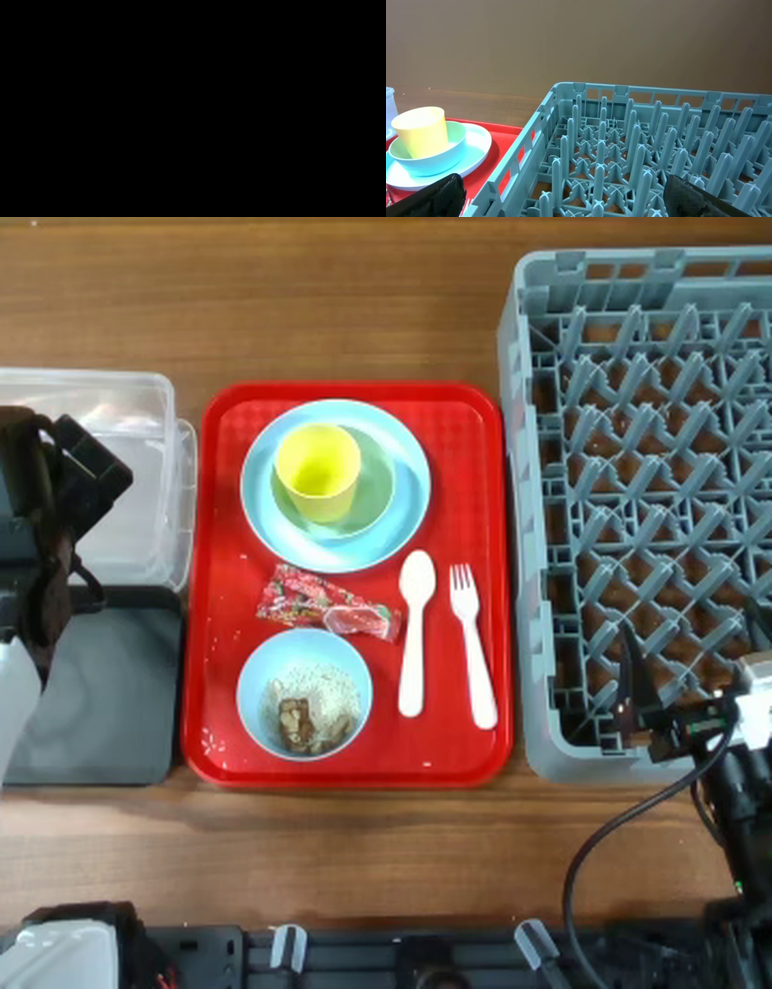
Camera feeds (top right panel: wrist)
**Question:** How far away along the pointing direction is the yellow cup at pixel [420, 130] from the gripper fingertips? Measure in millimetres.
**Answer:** About 203 mm

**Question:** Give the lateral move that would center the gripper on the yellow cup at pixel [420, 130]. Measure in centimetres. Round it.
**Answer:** Left by 22 cm

